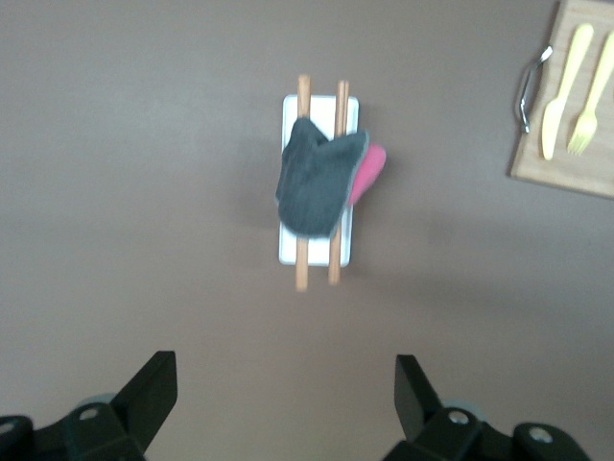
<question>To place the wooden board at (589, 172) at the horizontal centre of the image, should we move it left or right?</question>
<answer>left</answer>
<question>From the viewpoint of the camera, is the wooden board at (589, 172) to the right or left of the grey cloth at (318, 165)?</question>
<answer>right</answer>
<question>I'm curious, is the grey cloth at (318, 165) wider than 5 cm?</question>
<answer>yep</answer>
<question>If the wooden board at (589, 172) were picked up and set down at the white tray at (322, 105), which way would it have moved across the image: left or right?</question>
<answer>left</answer>
